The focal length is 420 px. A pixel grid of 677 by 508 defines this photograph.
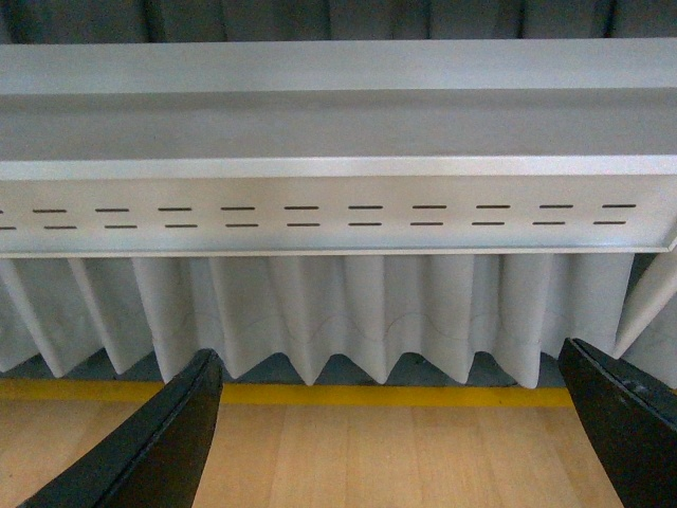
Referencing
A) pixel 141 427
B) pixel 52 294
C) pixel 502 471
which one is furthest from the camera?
pixel 52 294

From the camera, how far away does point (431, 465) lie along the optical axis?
2.316 feet

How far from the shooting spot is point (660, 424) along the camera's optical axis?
69 mm

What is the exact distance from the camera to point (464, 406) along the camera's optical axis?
30.71 inches

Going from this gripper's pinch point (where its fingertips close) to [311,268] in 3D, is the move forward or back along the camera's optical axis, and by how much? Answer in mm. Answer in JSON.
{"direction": "forward", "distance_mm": 627}

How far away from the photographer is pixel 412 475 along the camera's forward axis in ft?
2.23

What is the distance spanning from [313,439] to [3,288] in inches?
25.77

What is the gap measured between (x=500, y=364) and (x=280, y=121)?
0.60 m

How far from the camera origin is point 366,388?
31.95 inches

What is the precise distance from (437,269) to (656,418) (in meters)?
0.66

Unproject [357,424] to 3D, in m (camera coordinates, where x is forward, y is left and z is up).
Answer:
(0.756, -0.033, -0.299)

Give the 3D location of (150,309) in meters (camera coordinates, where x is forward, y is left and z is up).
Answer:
(0.714, 0.320, -0.086)

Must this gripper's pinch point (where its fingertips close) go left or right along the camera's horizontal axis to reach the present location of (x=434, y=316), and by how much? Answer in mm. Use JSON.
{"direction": "right", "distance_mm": 165}

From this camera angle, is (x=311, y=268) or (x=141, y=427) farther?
(x=311, y=268)

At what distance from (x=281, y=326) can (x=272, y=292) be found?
0.254 feet

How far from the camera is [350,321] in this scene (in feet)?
2.66

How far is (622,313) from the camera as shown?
0.69 metres

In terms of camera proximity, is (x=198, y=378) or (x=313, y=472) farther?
(x=313, y=472)

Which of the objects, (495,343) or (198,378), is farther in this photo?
(495,343)

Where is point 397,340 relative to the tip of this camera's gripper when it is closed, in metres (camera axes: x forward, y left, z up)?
(0.692, -0.102, -0.130)

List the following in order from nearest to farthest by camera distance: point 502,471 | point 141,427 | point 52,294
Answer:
point 141,427 → point 502,471 → point 52,294

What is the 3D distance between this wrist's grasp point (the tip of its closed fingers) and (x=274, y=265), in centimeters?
62.2

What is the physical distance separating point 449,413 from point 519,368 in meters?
0.15

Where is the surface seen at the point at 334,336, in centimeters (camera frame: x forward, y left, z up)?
(80.4, 0.8, -14.7)

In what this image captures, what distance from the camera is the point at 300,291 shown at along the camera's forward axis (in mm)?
737

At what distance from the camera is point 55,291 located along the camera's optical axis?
2.654 ft
